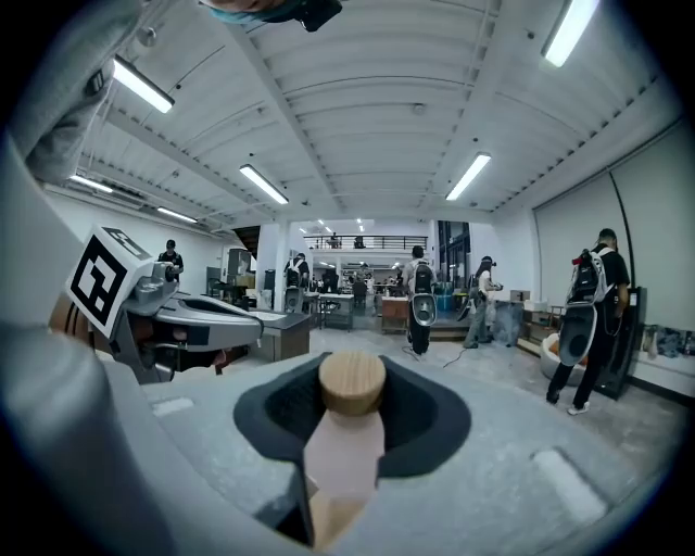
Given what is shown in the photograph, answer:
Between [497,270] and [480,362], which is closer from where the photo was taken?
[480,362]

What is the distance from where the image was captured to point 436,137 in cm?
165.3

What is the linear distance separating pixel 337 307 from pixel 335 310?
0.269 feet

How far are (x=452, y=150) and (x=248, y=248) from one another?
6690 mm

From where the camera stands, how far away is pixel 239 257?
16.029 feet

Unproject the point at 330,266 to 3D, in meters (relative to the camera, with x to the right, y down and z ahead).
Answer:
(-0.689, -0.235, 5.714)

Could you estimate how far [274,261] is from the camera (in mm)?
4854

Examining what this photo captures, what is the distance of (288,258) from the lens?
4464 millimetres

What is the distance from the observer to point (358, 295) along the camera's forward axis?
477.9 centimetres

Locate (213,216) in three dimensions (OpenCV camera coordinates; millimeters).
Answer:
(-4313, -1785, 4117)

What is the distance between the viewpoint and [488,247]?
11.899 feet

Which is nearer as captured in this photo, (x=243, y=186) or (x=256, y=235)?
(x=243, y=186)

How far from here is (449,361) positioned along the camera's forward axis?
82.53 inches

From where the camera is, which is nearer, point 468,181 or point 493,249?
point 468,181

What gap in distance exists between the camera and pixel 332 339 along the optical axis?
3136 mm

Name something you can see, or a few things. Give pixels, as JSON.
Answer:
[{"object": "round wooden lid", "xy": [353, 383]}, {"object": "small container", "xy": [345, 451]}]

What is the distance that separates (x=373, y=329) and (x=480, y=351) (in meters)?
2.346

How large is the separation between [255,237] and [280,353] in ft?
18.241
